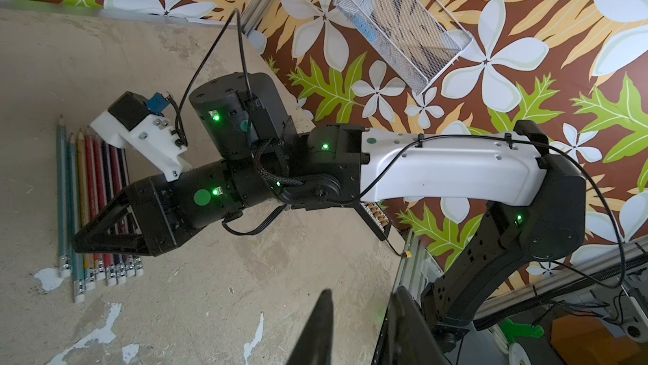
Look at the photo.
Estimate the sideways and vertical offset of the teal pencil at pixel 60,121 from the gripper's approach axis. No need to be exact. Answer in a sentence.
The in-plane displacement from the gripper axis to the teal pencil at pixel 60,121 amounts to 36 cm left and 3 cm down.

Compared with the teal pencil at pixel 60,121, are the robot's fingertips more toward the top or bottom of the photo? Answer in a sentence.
The robot's fingertips are closer to the bottom edge than the teal pencil at pixel 60,121.

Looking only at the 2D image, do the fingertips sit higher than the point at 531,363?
Yes.

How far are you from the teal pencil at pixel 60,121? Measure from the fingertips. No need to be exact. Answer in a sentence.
The straight-line distance between the gripper tips and the teal pencil at pixel 60,121 is 44 cm.

